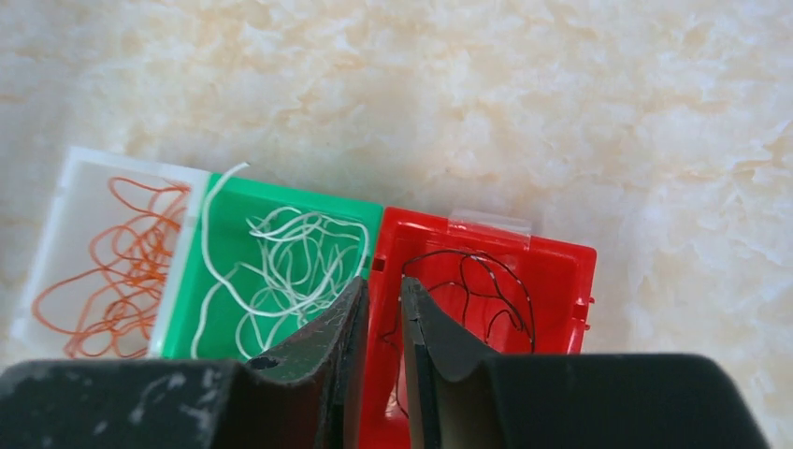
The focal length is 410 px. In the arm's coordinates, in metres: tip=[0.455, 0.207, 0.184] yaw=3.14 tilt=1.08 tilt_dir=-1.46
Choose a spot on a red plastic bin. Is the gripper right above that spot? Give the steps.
Red plastic bin: at (552, 264)
Where the gripper would land: (433, 297)
Error right in the picture ≈ 0.075 m
Error up in the picture ≈ 0.015 m
Picture right, in the arm's axes = (cos(yaw), sin(yaw)) = (cos(3.14), sin(3.14)) = (-1.000, 0.002)
Picture up, in the arm's axes = (-sin(yaw), cos(yaw)) = (-0.002, -1.000)
Move = error right · picture right + error up · picture up = 0.075 · (-1.000, 0.002) + 0.015 · (-0.002, -1.000) = (-0.075, -0.015) m
New position = tip + move = (0.455, 0.207) + (-0.075, -0.015) = (0.380, 0.192) m
Distance to move = √((-0.075)² + (-0.015)²) = 0.076 m
Lined up (within 0.02 m)? 0.076 ≥ 0.02, so no
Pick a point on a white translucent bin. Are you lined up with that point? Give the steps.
White translucent bin: at (108, 309)
Where the gripper would land: (433, 297)
Error right in the picture ≈ -0.260 m
Error up in the picture ≈ -0.010 m
Picture right, in the arm's axes = (cos(yaw), sin(yaw)) = (cos(3.14), sin(3.14)) = (-1.000, 0.002)
Picture up, in the arm's axes = (-sin(yaw), cos(yaw)) = (-0.002, -1.000)
Move = error right · picture right + error up · picture up = -0.260 · (-1.000, 0.002) + (-0.010) · (-0.002, -1.000) = (0.260, 0.009) m
New position = tip + move = (0.455, 0.207) + (0.260, 0.009) = (0.715, 0.216) m
Distance to move = √(0.260² + 0.009²) = 0.260 m
Lined up (within 0.02 m)? 0.260 ≥ 0.02, so no
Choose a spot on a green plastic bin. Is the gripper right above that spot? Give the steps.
Green plastic bin: at (249, 198)
Where the gripper would land: (433, 297)
Error right in the picture ≈ -0.107 m
Error up in the picture ≈ 0.060 m
Picture right, in the arm's axes = (cos(yaw), sin(yaw)) = (cos(3.14), sin(3.14)) = (-1.000, 0.002)
Picture up, in the arm's axes = (-sin(yaw), cos(yaw)) = (-0.002, -1.000)
Move = error right · picture right + error up · picture up = -0.107 · (-1.000, 0.002) + 0.060 · (-0.002, -1.000) = (0.107, -0.060) m
New position = tip + move = (0.455, 0.207) + (0.107, -0.060) = (0.562, 0.147) m
Distance to move = √(0.107² + (-0.060)²) = 0.123 m
Lined up (within 0.02 m)? 0.123 ≥ 0.02, so no
